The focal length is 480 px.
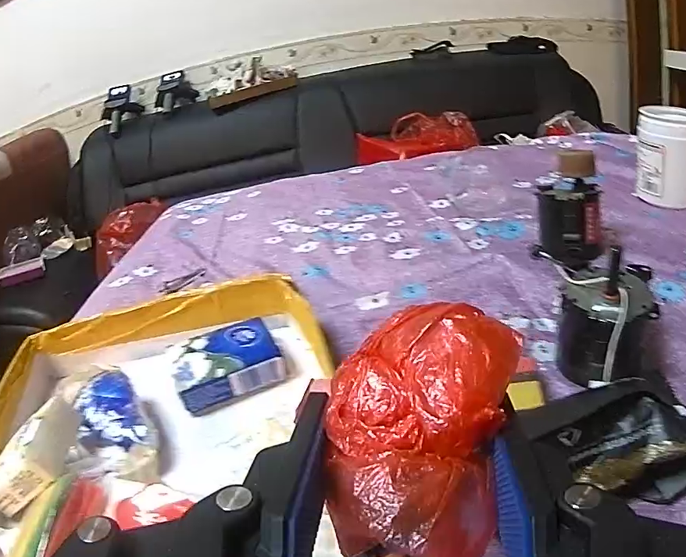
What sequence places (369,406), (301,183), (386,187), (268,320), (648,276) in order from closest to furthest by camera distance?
(369,406) → (648,276) → (268,320) → (386,187) → (301,183)

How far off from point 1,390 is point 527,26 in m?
1.91

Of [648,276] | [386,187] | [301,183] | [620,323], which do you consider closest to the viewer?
[620,323]

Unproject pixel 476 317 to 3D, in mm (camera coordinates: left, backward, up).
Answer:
(-32, -112, -9)

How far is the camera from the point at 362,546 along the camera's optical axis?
0.09 metres

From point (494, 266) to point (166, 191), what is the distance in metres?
1.32

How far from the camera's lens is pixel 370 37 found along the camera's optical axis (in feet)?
5.17

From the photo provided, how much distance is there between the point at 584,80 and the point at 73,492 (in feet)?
5.97

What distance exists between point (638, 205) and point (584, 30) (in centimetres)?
157.1

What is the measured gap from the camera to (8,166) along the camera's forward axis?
4.106ft

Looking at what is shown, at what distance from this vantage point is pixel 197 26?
1.51 m

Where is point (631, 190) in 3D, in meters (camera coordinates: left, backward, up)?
(-0.349, -0.504, 0.110)

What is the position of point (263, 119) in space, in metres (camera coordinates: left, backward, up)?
(0.258, -1.443, 0.497)

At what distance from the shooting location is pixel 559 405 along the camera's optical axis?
0.20m

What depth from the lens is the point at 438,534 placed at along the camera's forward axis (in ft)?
0.27

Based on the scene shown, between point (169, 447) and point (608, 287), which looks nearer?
point (608, 287)

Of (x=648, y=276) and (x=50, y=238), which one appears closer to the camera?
(x=648, y=276)

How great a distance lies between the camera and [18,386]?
11.27 inches

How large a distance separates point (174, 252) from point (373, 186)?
27.5 centimetres

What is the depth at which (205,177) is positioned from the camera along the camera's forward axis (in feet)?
4.81

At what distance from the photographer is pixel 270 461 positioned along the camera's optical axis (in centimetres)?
9.2

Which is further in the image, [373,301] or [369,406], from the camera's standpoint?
[373,301]

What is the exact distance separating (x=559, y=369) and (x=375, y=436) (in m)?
0.21
